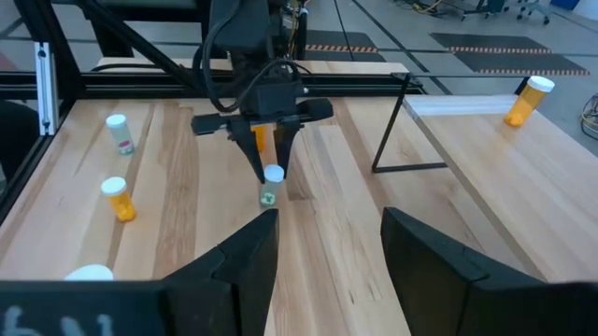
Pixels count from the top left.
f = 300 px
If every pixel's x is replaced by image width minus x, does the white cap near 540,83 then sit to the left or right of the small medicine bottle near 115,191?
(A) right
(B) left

(B)

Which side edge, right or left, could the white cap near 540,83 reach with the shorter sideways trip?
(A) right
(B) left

(A)

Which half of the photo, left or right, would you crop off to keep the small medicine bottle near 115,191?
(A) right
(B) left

(A)

